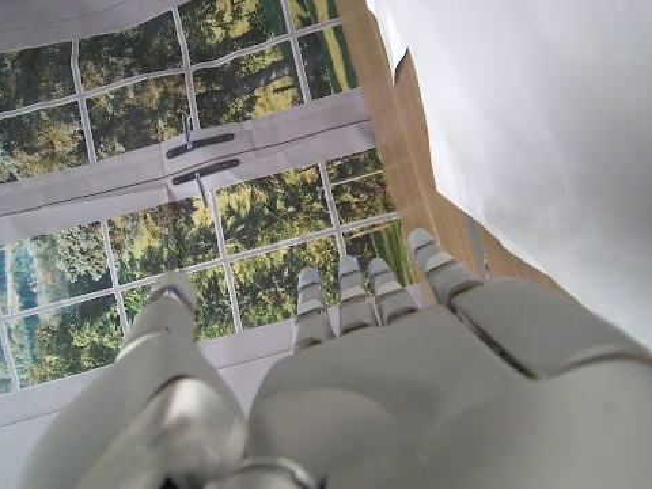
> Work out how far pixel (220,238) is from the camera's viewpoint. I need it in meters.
It's roughly 0.514 meters from the lens.
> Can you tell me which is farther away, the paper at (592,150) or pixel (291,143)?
Pixel (291,143), it's more distant.
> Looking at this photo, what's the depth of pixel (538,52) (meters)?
Depth: 0.128 meters.
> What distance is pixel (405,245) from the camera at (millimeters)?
Somewhere near 523 millimeters.
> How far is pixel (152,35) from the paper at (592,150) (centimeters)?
I'd say 69.1 centimeters.
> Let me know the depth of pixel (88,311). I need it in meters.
The camera is 0.503 meters from pixel (88,311).
